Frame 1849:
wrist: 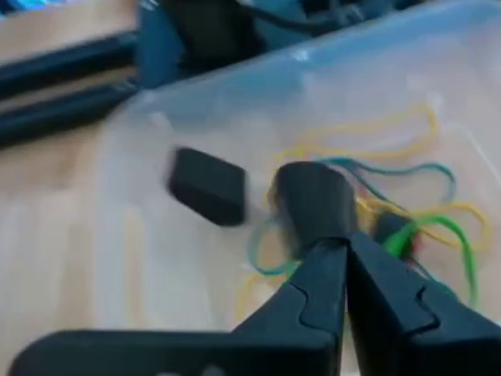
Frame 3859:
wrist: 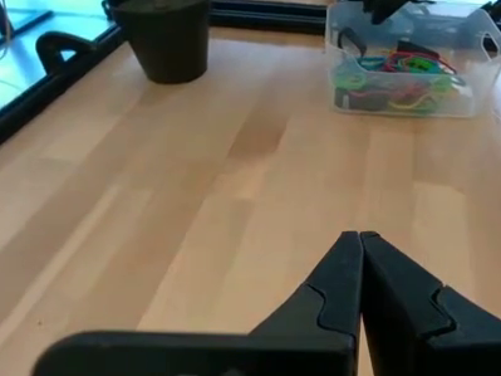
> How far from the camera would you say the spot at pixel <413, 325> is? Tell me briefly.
I'd say 59 mm.
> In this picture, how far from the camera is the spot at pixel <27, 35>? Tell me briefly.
Close to 2905 mm.
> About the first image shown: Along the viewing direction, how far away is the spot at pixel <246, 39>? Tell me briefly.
It's roughly 269 mm from the lens.
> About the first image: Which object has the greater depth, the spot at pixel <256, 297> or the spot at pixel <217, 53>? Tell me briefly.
It would be the spot at pixel <217, 53>.
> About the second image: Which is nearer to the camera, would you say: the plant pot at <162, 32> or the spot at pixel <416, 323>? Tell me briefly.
The spot at pixel <416, 323> is closest.
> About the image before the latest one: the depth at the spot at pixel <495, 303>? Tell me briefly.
About 173 mm from the camera.
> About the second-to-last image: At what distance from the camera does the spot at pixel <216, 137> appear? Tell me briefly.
The camera is 276 mm from the spot at pixel <216, 137>.
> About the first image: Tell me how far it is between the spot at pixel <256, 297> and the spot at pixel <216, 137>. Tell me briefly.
113 mm
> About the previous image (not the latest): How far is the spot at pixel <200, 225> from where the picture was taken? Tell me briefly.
That's 244 mm.
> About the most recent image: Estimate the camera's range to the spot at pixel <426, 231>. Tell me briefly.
The camera is 333 mm from the spot at pixel <426, 231>.
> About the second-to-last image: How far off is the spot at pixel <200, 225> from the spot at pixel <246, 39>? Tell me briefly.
Approximately 125 mm.
